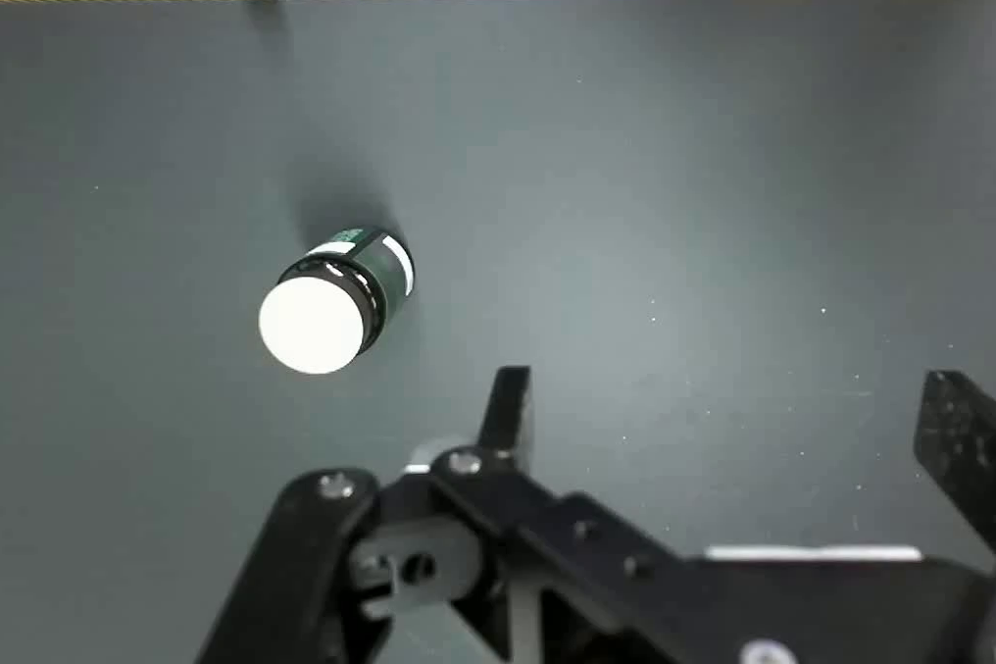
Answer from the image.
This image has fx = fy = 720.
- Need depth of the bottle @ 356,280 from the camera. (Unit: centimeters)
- Roughly 39.5 cm.
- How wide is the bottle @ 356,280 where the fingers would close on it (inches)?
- Roughly 2.4 in.
